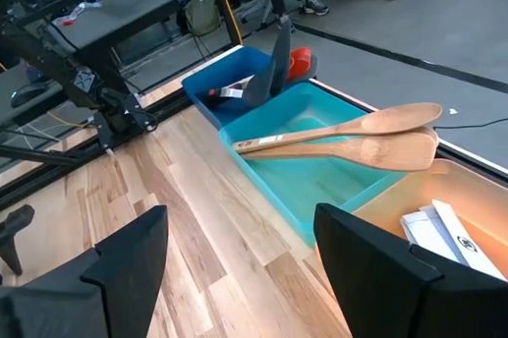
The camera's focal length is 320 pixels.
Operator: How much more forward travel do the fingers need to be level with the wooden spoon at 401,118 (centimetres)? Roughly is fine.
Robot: 28 cm.
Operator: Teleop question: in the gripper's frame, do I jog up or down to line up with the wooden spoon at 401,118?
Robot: Down.
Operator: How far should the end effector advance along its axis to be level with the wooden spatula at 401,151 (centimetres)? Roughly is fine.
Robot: 25 cm.
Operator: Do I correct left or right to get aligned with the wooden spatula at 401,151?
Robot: Right.
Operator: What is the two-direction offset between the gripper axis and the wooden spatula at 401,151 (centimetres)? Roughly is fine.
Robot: Right: 20 cm; down: 6 cm.
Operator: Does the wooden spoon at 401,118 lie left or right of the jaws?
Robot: Right.
